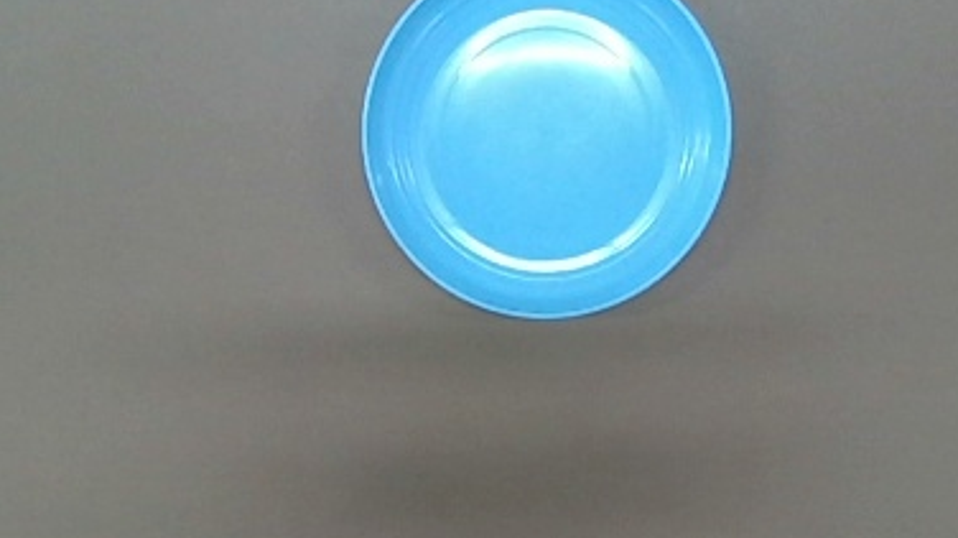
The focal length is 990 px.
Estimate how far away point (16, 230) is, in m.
0.574
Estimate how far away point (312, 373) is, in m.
0.586
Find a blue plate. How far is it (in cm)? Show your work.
Location: (546, 118)
Edge pixels: (363, 132), (729, 132)
Size in pixels = 729 - 363 = 366 px
True size ≈ 19.6 cm
Depth = focal length · true size / size in pixels = 990 · 19.6 / 366 = 53.0 cm
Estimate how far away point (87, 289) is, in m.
0.580
